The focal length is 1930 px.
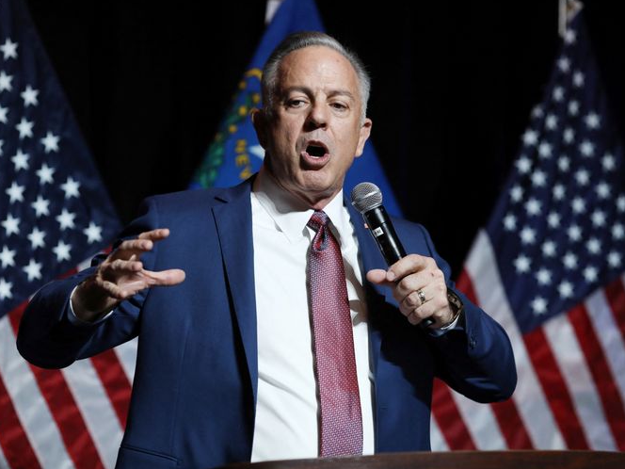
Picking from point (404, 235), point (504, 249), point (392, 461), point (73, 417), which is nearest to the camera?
point (392, 461)

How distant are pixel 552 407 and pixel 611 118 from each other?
1.30 metres

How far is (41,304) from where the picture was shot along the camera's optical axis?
11.4ft

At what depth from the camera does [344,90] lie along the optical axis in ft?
13.7

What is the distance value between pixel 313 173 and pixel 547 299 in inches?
137

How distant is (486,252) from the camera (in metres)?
7.38

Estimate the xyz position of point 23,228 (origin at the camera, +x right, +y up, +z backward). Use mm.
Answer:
(-964, 20, -6418)

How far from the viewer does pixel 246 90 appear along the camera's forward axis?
23.2 feet

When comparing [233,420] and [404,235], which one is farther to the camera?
[404,235]

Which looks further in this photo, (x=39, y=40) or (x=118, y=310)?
(x=39, y=40)

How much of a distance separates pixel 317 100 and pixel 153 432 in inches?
38.5

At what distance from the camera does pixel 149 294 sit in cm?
366

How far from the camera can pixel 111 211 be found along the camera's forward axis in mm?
6651

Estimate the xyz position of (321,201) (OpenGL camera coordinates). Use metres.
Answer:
(0.02, 0.07, -4.16)

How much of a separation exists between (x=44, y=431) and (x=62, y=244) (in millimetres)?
654

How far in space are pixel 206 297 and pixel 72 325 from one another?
1.10 ft

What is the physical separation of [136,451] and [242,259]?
0.49 m

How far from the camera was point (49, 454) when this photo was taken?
620 cm

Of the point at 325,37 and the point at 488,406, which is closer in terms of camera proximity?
the point at 325,37

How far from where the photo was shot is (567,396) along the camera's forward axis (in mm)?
7240

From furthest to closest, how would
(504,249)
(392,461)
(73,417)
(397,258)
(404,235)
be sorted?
(504,249)
(73,417)
(404,235)
(397,258)
(392,461)

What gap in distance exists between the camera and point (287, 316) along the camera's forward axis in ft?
12.2

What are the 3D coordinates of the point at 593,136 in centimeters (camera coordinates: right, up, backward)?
(113, 39, -771)
